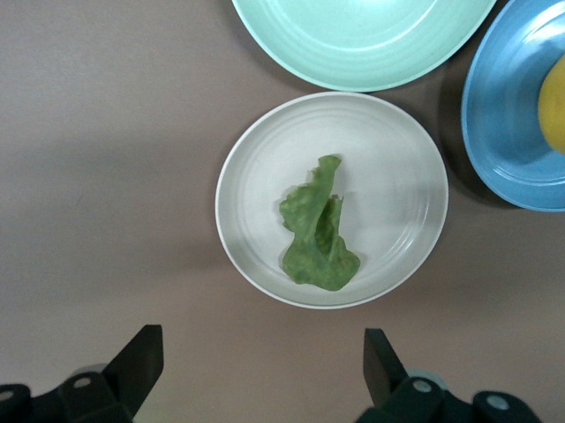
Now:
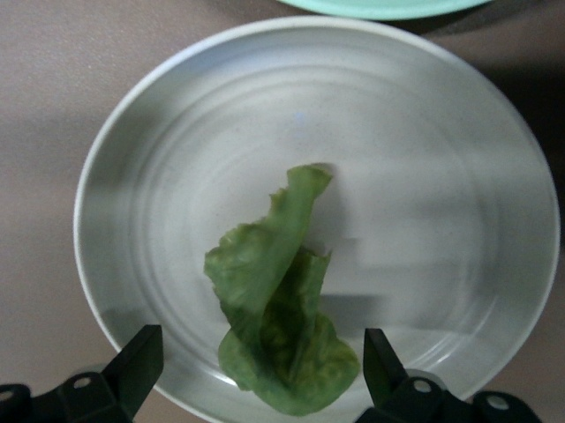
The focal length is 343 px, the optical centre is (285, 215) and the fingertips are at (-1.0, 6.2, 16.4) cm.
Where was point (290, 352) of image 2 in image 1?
[328, 246]
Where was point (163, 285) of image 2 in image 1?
[250, 226]
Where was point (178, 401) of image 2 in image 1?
[264, 289]
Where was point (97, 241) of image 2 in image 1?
[222, 202]
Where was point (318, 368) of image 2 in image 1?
[340, 260]
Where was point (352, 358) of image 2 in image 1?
[356, 257]
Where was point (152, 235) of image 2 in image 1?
[245, 198]
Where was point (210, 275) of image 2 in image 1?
[283, 214]
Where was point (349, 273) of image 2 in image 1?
[351, 209]
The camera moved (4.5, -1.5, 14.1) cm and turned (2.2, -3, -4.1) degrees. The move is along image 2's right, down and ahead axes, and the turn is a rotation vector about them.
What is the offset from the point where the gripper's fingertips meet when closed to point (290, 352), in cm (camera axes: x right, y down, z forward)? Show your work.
Match in image 1: (328, 246)
Lens distortion: small
Corrected for the turn = (328, 246) rotated by (-2.2, 3, 4.1) degrees = (344, 263)
Disparity in y = 263 - 352 = -89 px
Pixels from centre = 263 - 215 = 48 px
Depth = (focal length * move down - pixels from centre * move ahead) / disparity = (343 * (-1.5) - 48 * 14.1) / (-89) = (-514.5 - 676.8) / (-89) = -1191.3 / (-89) = 13.4 cm
Right of the camera = (x - centre x) * depth / focal length = (290 - 285) * 13.4 / 343 = 0.2 cm
Down from the camera = (y - centre y) * depth / focal length = (352 - 215) * 13.4 / 343 = 5.4 cm
From the fingertips = (right, down, depth) - fingertips = (0.2, 5.4, 13.4) - (-1.0, 6.2, 16.4) = (1.2, -0.8, -3.0) cm
Between the fingers? maybe
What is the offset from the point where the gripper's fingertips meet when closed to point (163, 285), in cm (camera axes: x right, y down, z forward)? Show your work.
Match in image 1: (250, 226)
Lens distortion: small
Corrected for the turn = (250, 226) rotated by (-2.2, 3, 4.1) degrees = (267, 237)
Disparity in x = 267 - 163 = 104 px
Pixels from centre = 267 - 285 = -18 px
Depth = (focal length * move right - pixels from centre * move ahead) / disparity = (343 * 4.5 - (-18) * 14.1) / 104 = (1543.5 - (-253.8)) / 104 = 1797.3 / 104 = 17.3 cm
Right of the camera = (x - centre x) * depth / focal length = (163 - 285) * 17.3 / 343 = -6.2 cm
Down from the camera = (y - centre y) * depth / focal length = (285 - 215) * 17.3 / 343 = 3.5 cm
From the fingertips = (right, down, depth) - fingertips = (-6.2, 3.5, 17.3) - (-1.0, 6.2, 16.4) = (-5.2, -2.7, 0.9) cm
Between the fingers? no
